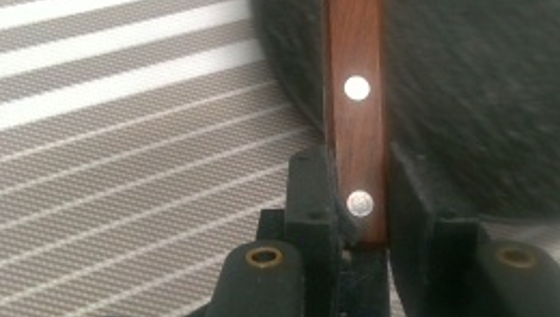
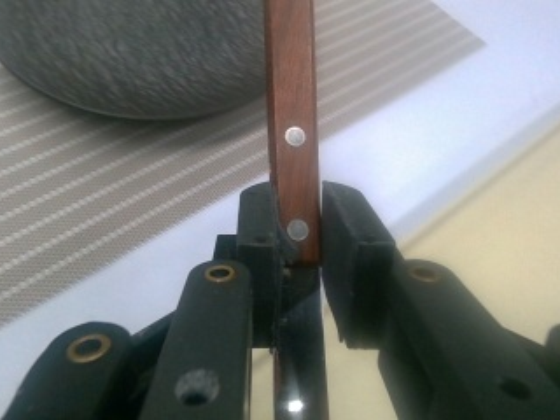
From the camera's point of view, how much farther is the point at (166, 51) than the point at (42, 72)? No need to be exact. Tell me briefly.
It's 0.04 meters deeper.
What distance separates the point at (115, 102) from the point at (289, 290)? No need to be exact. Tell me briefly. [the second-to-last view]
That's roughly 0.15 meters.
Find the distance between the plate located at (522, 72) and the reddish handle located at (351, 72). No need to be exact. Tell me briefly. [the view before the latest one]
Just about 0.15 meters.
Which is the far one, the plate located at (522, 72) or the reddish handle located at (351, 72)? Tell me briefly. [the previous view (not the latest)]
Probably the plate.
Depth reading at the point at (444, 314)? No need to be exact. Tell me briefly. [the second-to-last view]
That's 0.08 meters.
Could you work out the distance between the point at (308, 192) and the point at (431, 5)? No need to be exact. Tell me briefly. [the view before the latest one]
Just about 0.17 meters.
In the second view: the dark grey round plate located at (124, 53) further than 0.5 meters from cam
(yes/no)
No.
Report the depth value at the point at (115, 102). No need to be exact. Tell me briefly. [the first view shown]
I'd say 0.19 meters.
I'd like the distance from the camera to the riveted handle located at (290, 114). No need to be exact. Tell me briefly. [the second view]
0.10 meters.
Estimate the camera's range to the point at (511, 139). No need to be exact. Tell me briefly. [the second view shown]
That's 0.28 meters.
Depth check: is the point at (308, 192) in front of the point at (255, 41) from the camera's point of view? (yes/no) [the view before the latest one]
Yes.
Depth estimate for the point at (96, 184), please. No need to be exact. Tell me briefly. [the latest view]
Roughly 0.20 meters.
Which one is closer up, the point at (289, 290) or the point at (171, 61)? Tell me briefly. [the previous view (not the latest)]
The point at (289, 290), it seems.
